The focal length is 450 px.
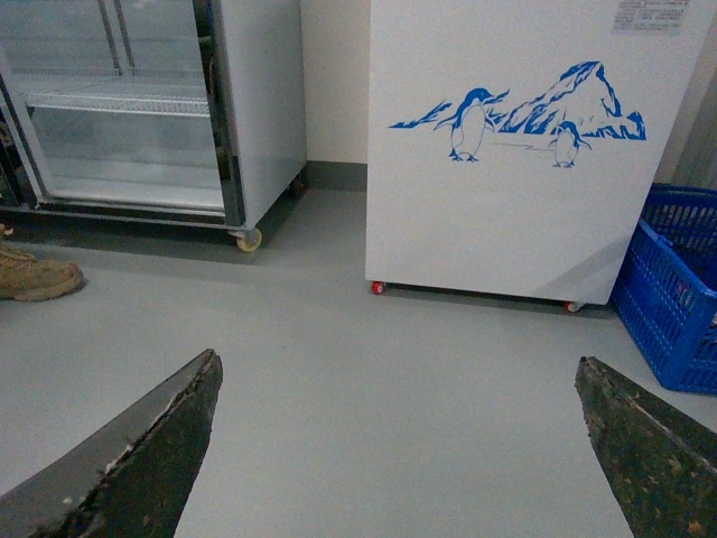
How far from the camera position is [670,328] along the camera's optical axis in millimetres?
745

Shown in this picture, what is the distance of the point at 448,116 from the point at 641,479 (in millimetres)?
755

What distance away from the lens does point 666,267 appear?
0.76 meters

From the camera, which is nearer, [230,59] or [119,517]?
[119,517]

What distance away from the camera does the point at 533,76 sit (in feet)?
2.28

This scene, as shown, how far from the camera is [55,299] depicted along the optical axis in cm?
101.5

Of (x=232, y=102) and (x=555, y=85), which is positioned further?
(x=232, y=102)

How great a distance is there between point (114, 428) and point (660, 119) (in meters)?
0.86

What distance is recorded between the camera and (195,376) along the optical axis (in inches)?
3.40

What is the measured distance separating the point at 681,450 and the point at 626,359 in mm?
910

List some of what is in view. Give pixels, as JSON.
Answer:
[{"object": "brown shoe", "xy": [39, 279]}]

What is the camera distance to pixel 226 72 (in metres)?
0.85

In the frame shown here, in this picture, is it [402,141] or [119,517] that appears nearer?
[119,517]

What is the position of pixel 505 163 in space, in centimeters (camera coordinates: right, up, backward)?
(25.9, 19.8, -78.4)

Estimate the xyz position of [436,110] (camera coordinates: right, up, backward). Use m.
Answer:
(0.133, 0.281, -0.760)

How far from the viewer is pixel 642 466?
0.08 m

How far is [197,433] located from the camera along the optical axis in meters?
0.09

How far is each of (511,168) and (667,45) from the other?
274 mm
